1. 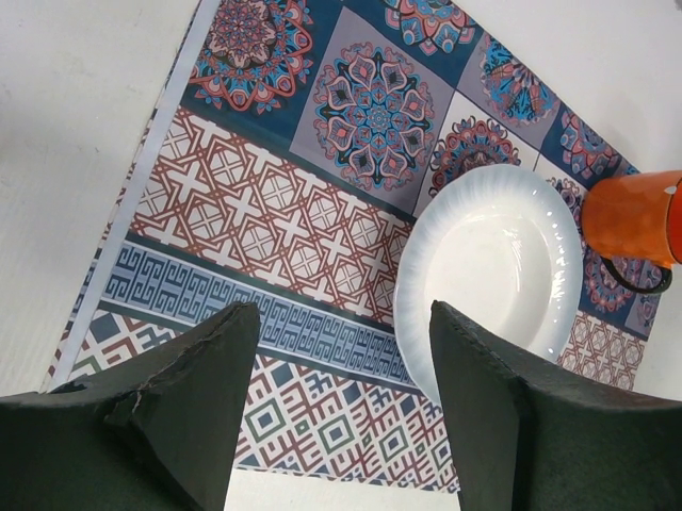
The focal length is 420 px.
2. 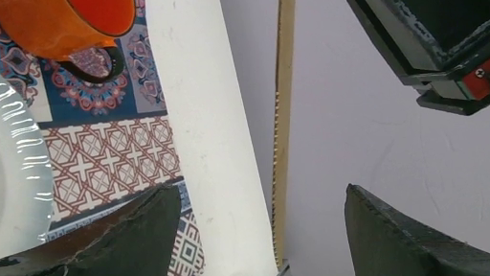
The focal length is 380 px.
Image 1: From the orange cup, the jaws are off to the left as seen in the photo.
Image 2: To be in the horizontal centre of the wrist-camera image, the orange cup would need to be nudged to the right.
